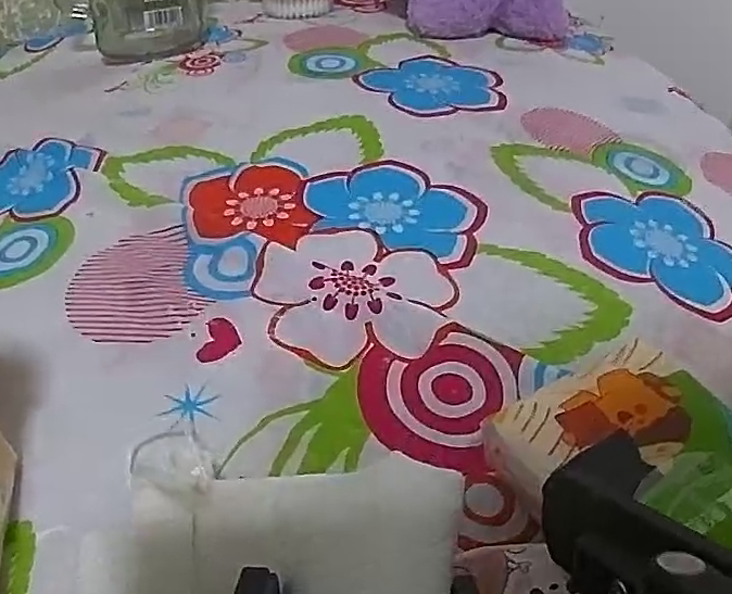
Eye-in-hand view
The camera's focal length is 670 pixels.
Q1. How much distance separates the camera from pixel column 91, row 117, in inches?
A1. About 13.6 inches

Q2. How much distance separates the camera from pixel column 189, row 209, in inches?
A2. About 10.3 inches

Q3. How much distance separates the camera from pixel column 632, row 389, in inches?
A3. About 6.0 inches

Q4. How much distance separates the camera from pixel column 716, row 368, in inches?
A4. About 7.8 inches

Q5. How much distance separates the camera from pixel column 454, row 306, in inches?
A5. About 8.5 inches

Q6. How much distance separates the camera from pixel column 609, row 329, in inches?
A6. About 8.3 inches

